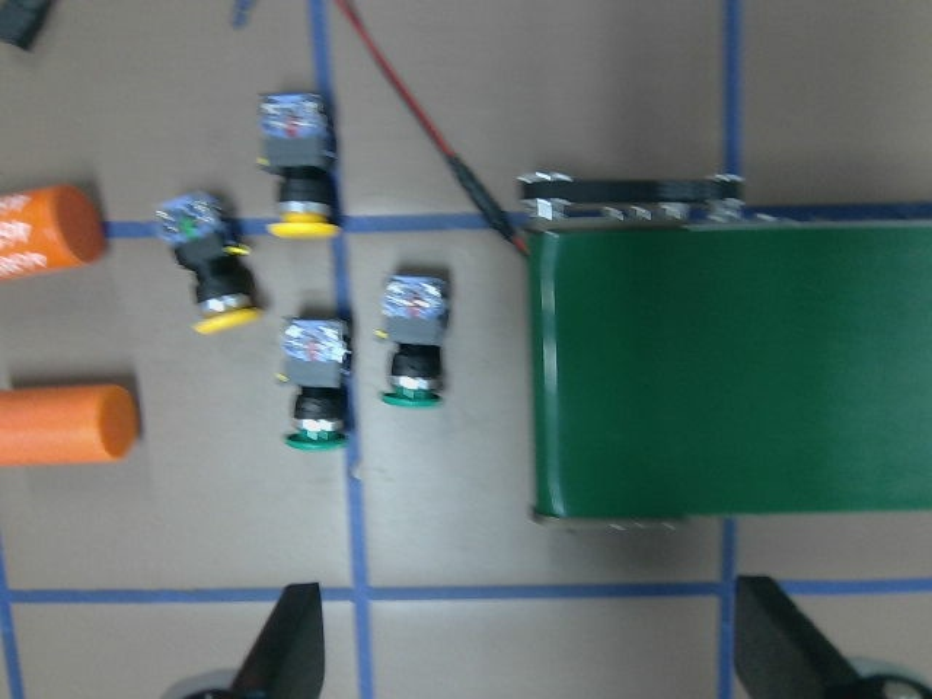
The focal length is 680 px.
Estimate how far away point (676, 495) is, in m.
0.359
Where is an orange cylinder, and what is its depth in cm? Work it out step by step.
Position in the image: (63, 423)
Edge pixels: (66, 387), (70, 461)
Size in the image = sqrt((70 - 66)**2 + (461 - 387)**2) = 74 px
Real size ~ 4.4 cm
Distance from the camera = focal length * real size / size in the image = 680 * 4.4 / 74 = 40.4 cm
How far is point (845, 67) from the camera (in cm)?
39.4
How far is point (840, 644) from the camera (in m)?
0.449
